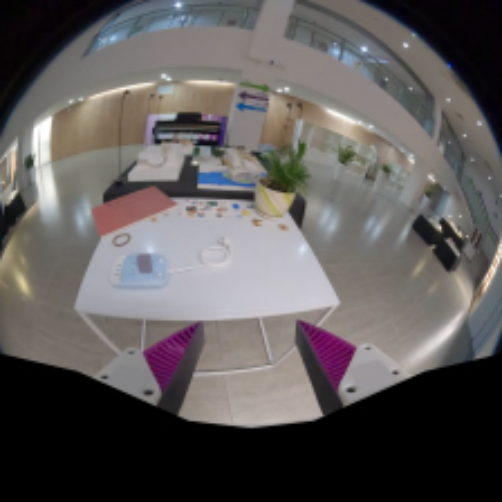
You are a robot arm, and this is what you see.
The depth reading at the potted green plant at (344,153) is 4623 mm.
